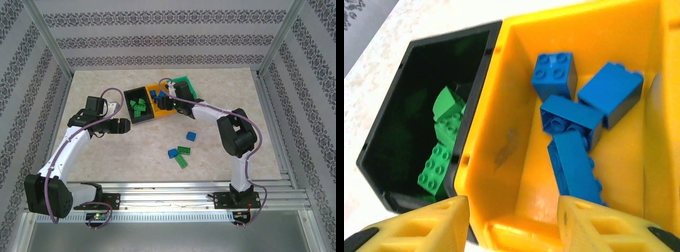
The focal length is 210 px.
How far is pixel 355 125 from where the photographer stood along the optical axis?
0.368 metres

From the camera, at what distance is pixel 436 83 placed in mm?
250

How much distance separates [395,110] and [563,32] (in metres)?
0.176

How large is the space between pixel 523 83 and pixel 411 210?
15.9cm

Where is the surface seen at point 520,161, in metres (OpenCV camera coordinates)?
(0.008, 0.031, 0.191)

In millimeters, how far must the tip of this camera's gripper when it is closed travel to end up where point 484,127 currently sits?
63

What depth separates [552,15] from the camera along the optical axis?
15.3 cm

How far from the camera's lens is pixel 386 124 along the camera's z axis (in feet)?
0.660

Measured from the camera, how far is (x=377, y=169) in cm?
19.5

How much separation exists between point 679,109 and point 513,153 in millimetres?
117

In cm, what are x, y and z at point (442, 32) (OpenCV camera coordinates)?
(-12.4, -16.9, 36.1)

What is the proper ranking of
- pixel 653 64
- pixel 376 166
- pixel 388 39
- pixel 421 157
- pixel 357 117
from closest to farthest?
1. pixel 653 64
2. pixel 376 166
3. pixel 421 157
4. pixel 357 117
5. pixel 388 39

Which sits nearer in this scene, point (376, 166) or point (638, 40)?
point (638, 40)

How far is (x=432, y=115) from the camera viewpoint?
24.6cm

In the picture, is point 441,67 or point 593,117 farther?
point 441,67

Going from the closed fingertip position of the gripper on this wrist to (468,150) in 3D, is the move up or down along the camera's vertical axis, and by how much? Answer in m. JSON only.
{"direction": "up", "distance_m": 0.020}

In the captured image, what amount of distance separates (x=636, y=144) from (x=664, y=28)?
0.086 meters

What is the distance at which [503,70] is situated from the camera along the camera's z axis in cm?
15.9

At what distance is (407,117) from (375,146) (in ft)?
0.143

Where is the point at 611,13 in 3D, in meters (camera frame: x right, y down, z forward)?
(0.068, -0.079, 0.140)

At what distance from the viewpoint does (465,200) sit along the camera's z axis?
8.7 centimetres

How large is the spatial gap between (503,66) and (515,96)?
29 millimetres

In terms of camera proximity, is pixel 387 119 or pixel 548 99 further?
pixel 387 119

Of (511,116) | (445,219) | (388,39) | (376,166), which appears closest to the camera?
(445,219)

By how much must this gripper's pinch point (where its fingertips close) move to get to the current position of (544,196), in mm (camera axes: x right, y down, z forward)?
(28, 24, 85)

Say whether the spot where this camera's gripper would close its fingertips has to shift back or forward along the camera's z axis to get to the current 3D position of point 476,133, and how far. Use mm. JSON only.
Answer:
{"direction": "forward", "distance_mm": 46}

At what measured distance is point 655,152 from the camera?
121 mm
